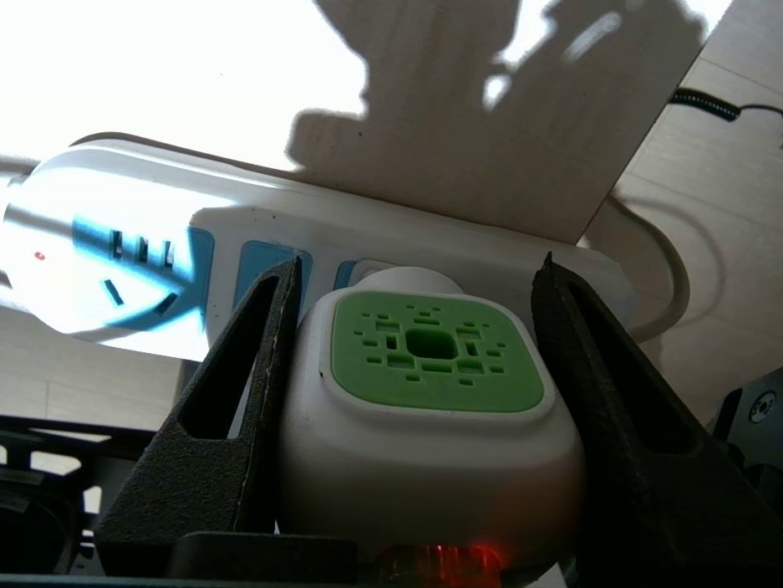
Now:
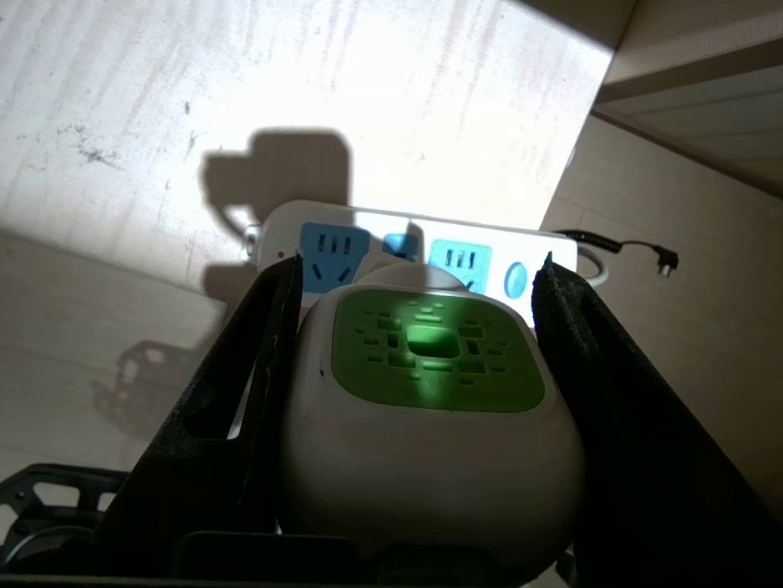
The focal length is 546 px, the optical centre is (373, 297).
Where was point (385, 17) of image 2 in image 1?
out of view
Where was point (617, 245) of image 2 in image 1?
[735, 110]
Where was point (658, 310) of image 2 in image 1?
[767, 195]
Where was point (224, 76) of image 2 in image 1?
out of view
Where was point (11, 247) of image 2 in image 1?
out of view
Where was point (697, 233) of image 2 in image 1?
out of view
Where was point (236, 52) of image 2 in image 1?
out of view
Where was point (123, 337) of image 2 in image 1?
hidden
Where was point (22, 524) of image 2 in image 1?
out of view
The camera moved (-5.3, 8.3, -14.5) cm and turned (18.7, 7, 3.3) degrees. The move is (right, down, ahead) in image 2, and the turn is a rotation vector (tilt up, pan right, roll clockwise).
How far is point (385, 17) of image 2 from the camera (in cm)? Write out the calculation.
In image 1: out of view, so can't triangulate
Depth by eye ≈ 28.9 cm
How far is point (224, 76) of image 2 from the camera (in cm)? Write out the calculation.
In image 1: out of view, so can't triangulate
Depth by eye ≈ 27.9 cm
